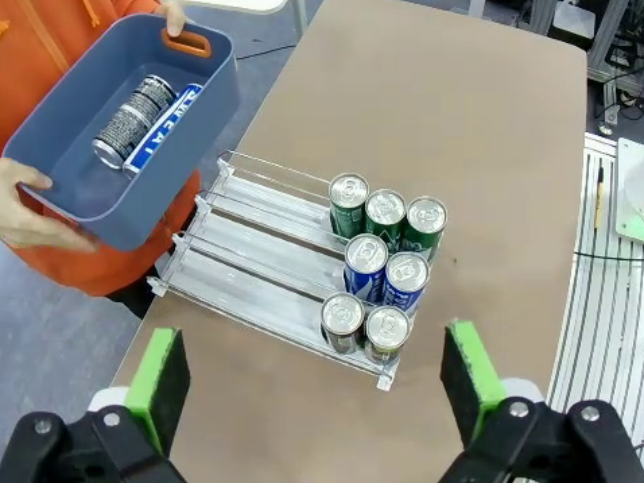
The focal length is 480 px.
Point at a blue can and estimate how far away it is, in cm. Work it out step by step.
Pixel: (365, 254)
Edge pixels: (346, 265), (384, 270)
Apparent span = √((384 − 346)² + (270 − 265)²) = 38 px
Physical span ≈ 4.7 cm
Depth = focal length × physical span ÷ apparent span = 480 × 4.7 ÷ 38 = 59.4 cm
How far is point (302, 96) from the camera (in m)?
0.896
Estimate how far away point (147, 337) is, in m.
0.671
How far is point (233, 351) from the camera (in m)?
0.656
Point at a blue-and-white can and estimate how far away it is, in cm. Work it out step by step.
Pixel: (408, 270)
Edge pixels: (386, 273), (424, 288)
Apparent span = √((424 − 386)² + (288 − 273)²) = 41 px
Physical span ≈ 4.8 cm
Depth = focal length × physical span ÷ apparent span = 480 × 4.8 ÷ 41 = 56.2 cm
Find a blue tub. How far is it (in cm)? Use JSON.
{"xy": [117, 207], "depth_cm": 45.7}
